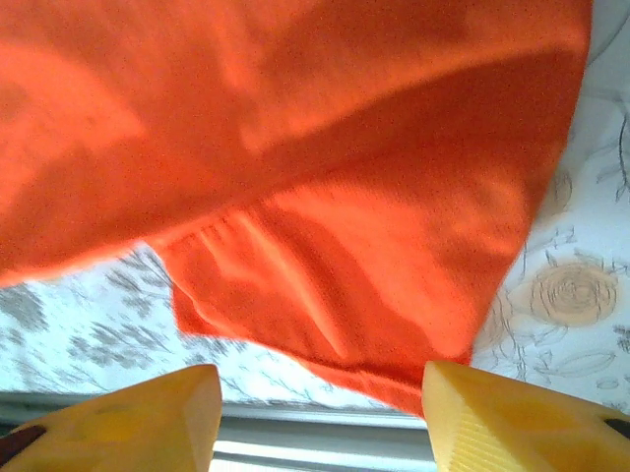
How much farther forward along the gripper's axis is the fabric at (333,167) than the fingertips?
Estimated 0.077 meters.
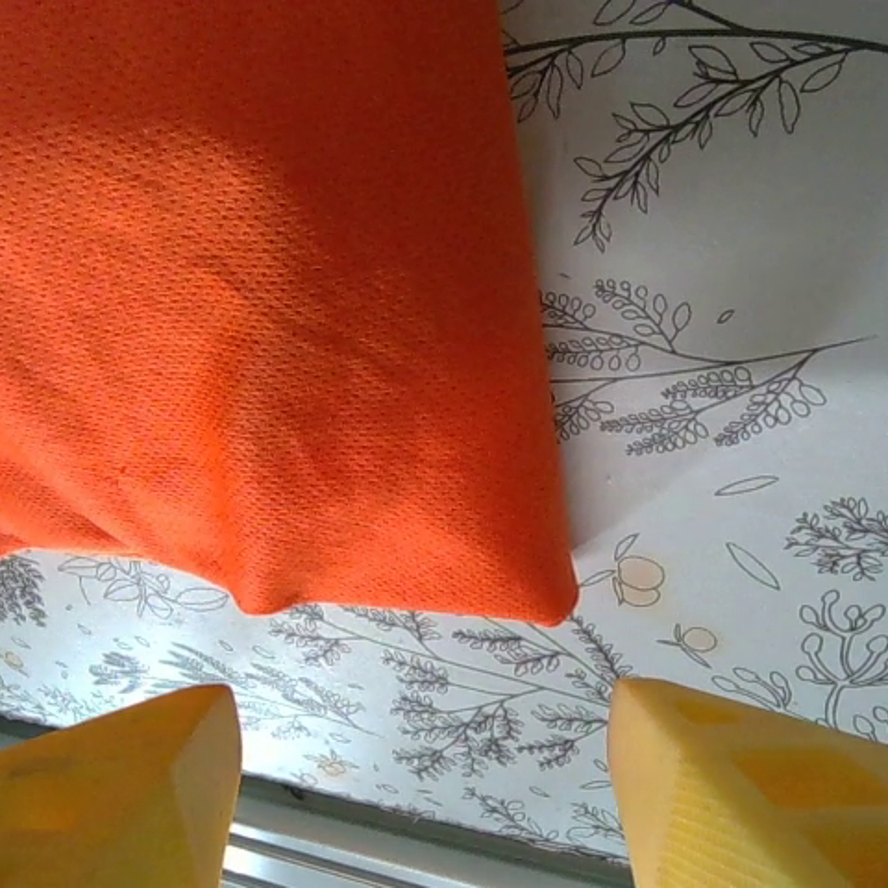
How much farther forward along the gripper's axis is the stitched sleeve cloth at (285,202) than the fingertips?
Estimated 0.043 meters.
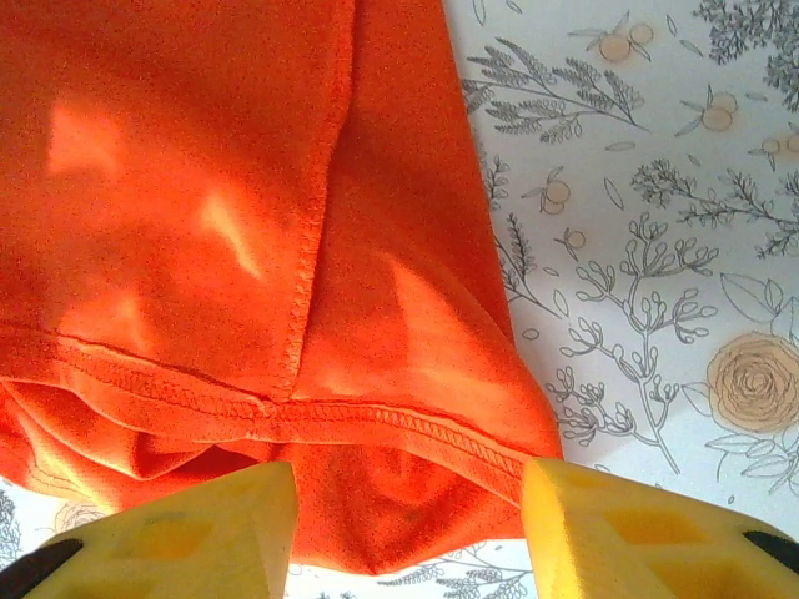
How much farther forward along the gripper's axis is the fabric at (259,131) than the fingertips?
Estimated 0.119 meters.
